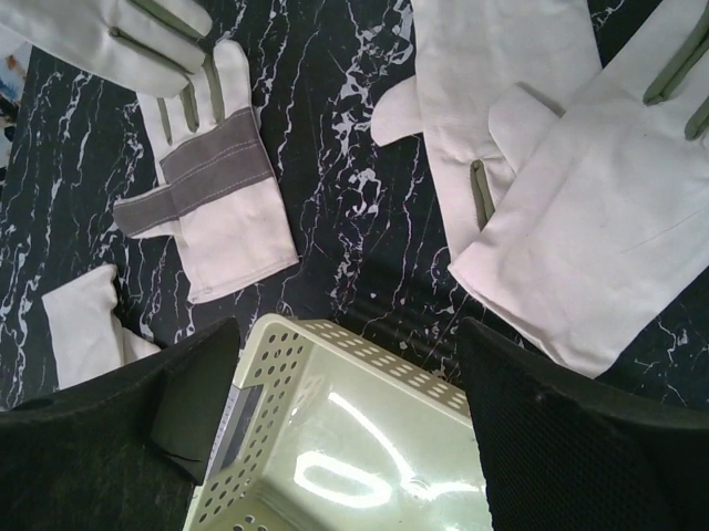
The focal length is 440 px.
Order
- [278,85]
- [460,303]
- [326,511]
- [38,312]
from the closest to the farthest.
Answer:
[460,303] < [326,511] < [278,85] < [38,312]

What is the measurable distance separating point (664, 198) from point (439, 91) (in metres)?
0.17

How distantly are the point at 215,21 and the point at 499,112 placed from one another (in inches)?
12.59

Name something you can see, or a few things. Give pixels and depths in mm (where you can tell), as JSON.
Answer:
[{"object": "cream storage basket", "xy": [334, 337]}, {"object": "black marbled counter", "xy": [345, 199], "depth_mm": 385}]

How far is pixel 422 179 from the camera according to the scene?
1.175ft

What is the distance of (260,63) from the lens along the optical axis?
0.43 meters

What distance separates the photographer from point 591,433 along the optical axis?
0.07 meters

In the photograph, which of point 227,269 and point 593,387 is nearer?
point 593,387

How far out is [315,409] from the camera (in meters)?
0.39

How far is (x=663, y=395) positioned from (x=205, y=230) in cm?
40.1

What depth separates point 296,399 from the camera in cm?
39.3

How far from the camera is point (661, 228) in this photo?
282 millimetres

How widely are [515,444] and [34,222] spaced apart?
0.66m

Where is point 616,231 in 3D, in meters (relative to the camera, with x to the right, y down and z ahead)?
(0.174, -0.026, 0.288)

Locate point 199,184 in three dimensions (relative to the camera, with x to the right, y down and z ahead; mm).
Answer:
(-155, -86, 431)

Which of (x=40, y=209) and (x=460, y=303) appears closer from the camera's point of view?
(x=460, y=303)

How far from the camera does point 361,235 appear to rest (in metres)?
0.38

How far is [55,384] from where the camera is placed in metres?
0.53
